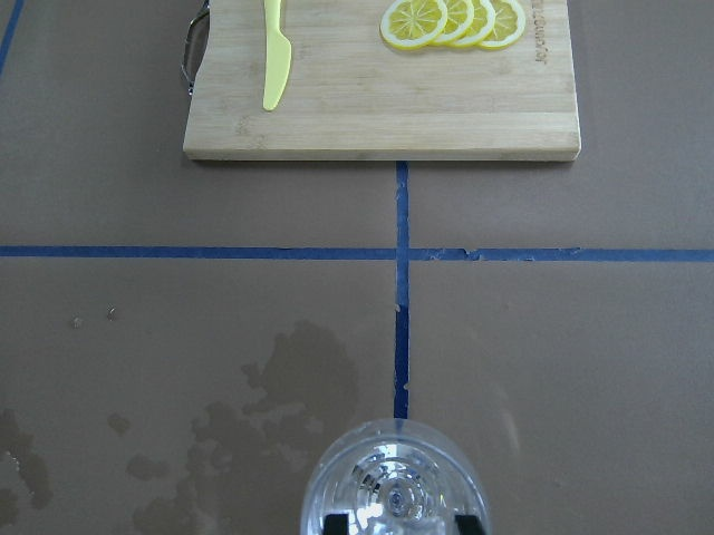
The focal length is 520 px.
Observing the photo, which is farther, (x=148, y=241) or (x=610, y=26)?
(x=610, y=26)

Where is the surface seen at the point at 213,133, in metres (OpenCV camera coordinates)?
(-0.124, -0.114, 0.443)

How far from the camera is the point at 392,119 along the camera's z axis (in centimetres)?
43.4

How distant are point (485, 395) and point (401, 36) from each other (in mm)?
311

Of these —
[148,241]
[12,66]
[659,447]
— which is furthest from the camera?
[12,66]

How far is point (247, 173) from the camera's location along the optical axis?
448 millimetres

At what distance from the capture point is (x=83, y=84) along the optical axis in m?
0.494

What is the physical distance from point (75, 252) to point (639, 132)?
48.5 cm

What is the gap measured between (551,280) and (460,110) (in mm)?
158

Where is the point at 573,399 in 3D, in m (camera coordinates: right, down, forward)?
(0.153, 0.095, 0.367)

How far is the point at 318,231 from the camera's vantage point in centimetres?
42.5

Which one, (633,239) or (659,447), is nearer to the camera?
(659,447)

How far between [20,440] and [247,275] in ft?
0.688

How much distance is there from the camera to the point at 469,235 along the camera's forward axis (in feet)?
1.354

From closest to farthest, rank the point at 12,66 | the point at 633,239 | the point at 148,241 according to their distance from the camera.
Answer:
the point at 633,239
the point at 148,241
the point at 12,66

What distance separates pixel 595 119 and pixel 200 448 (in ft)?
1.352

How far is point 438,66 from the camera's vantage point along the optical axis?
446 mm

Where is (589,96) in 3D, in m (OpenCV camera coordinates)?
(0.199, -0.146, 0.444)

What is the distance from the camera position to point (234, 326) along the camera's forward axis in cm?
40.5

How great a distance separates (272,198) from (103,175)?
6.21 inches

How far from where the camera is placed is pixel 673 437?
1.160ft

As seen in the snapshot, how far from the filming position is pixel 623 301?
0.386m

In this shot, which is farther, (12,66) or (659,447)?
(12,66)
